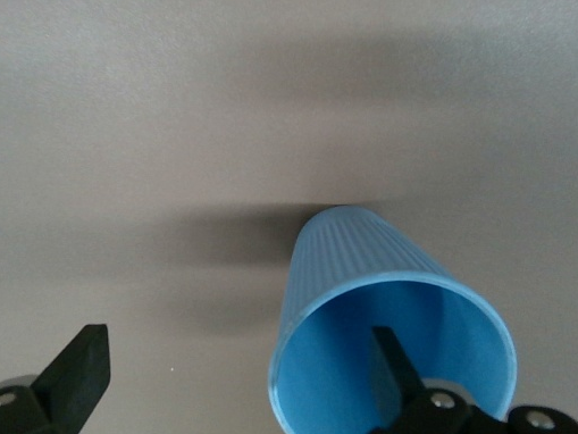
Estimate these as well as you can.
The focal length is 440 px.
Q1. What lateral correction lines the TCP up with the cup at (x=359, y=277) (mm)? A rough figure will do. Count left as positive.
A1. -39

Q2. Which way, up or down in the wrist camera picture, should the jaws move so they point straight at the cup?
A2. up

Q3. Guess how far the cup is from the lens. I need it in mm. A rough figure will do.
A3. 132

